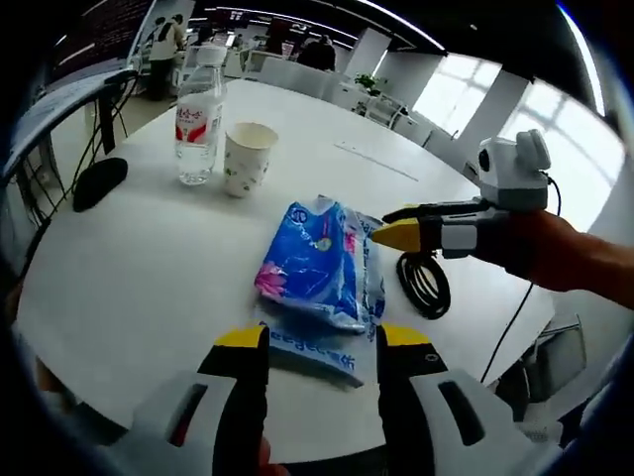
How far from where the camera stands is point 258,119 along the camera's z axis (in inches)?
17.37

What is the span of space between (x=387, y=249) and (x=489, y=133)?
3096 mm

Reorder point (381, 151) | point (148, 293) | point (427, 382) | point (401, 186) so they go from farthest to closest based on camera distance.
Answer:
1. point (381, 151)
2. point (401, 186)
3. point (148, 293)
4. point (427, 382)

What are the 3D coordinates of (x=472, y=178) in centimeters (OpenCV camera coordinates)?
(166.4, -64.8, 184.3)

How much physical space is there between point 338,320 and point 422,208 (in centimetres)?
15.1

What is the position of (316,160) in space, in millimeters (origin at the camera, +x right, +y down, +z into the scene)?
(-13, -149, 393)

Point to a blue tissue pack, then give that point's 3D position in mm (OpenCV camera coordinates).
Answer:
[312,263], at (-10, 25, 193)

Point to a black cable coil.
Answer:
(426, 283)

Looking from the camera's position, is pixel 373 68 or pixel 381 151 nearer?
pixel 381 151

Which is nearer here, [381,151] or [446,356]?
[446,356]

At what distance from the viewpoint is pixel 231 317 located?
0.505ft

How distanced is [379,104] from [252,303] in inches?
137.34

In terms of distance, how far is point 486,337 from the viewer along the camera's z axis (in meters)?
0.26

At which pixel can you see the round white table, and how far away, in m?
(149, 278), 0.138 m

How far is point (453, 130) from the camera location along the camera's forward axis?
268.8 cm

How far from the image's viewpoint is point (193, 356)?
11.9cm

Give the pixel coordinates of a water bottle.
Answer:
(200, 114)

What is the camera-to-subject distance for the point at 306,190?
312mm

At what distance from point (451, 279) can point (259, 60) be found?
2.60 metres

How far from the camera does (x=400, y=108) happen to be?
2737 millimetres

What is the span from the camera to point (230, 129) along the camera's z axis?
205 millimetres

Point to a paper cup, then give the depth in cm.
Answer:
(248, 159), 20.1 cm
